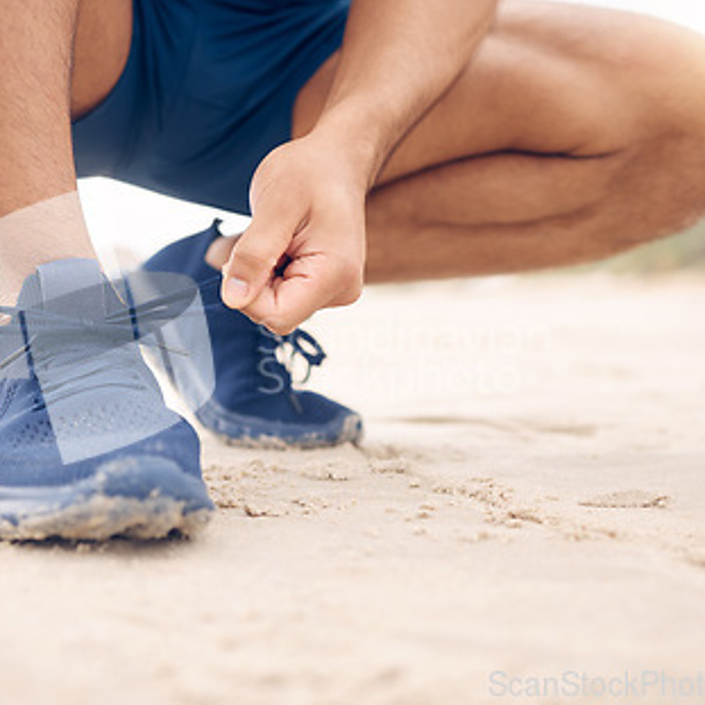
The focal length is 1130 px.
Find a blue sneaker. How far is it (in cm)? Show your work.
Position in the image: (80, 425)
Edges: (41, 266), (107, 536)
Apparent size = √((107 - 41)² + (536 - 266)²) = 278 px
Physical size ≈ 12.6 cm
Depth = focal length × physical size / apparent size = 1130 × 12.6 / 278 = 51.2 cm
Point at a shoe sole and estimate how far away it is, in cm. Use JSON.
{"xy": [96, 506], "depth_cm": 47.2}
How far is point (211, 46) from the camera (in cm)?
73.6
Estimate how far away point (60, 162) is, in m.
0.57
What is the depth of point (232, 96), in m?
0.75
